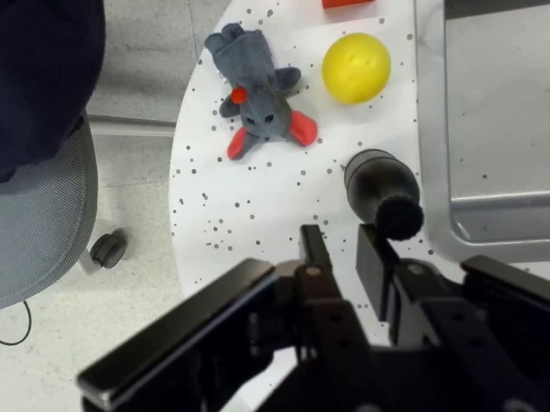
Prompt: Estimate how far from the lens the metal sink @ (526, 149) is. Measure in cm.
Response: Roughly 30 cm from the viewpoint.

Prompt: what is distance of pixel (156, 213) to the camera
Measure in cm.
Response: It's about 92 cm away.

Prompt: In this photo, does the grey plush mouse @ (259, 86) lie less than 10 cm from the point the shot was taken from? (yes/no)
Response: no

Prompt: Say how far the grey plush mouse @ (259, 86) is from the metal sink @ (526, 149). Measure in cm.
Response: 20 cm

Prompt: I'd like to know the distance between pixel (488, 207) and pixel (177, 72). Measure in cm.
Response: Around 69 cm.

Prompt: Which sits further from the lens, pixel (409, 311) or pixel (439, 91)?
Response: That would be pixel (439, 91).

